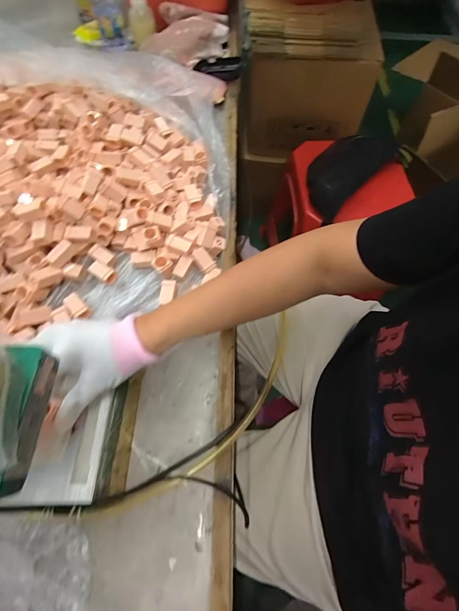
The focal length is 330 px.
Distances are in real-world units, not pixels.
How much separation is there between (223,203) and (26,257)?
0.281 metres

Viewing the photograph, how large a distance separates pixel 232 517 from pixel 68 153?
0.567 metres

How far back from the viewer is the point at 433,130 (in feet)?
2.911

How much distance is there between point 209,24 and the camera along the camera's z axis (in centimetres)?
58.6

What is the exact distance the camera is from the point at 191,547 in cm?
40.3

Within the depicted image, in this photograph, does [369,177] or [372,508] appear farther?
[369,177]

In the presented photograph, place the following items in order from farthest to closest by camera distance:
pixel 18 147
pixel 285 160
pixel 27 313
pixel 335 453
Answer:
1. pixel 285 160
2. pixel 18 147
3. pixel 27 313
4. pixel 335 453

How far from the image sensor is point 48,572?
15.03 inches

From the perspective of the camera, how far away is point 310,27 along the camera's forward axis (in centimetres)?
60.7

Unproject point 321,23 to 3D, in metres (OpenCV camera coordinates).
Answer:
(0.200, -0.618, 0.602)

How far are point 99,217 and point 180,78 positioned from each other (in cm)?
26.5

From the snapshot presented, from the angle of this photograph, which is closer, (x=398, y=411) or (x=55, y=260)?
(x=398, y=411)

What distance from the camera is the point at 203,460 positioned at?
39.3cm

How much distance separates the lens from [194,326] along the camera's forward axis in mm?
385

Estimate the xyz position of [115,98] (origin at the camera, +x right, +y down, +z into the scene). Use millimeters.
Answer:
(-194, -359, 528)

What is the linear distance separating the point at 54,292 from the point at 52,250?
61 mm

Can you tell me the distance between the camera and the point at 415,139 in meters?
1.166

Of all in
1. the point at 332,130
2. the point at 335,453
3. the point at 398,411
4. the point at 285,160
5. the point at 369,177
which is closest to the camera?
the point at 398,411

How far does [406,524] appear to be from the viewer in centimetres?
25.2

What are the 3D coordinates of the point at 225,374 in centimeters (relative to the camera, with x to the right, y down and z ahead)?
(-0.1, 7.5, 43.0)

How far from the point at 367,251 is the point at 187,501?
1.080 ft

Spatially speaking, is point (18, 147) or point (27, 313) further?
point (18, 147)

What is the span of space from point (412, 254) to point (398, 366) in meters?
0.097
